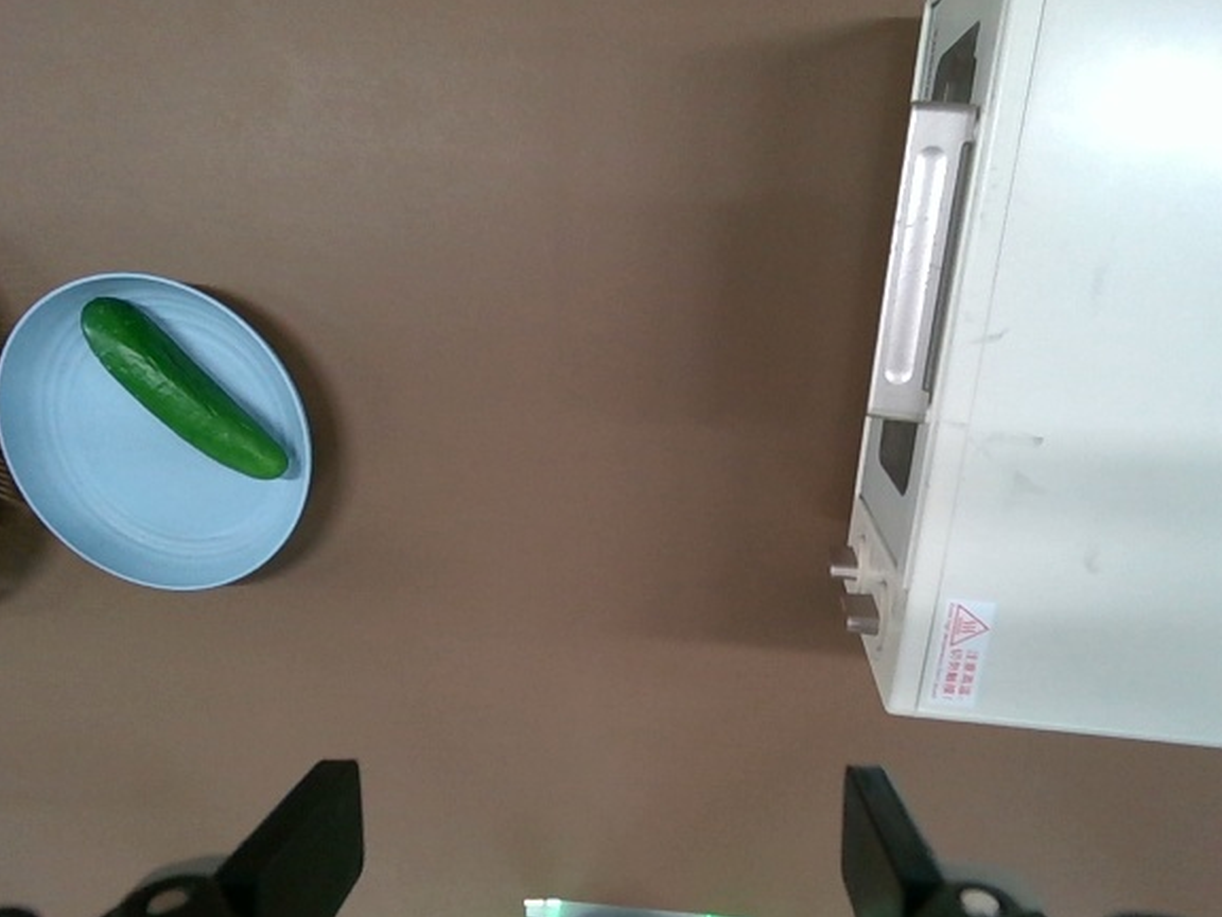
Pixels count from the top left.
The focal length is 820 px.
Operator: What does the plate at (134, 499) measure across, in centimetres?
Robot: 22.3
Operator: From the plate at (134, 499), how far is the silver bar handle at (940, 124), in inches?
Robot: 23.3
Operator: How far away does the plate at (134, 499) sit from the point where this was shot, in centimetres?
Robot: 59.7
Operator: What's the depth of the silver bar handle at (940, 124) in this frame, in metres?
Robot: 0.331
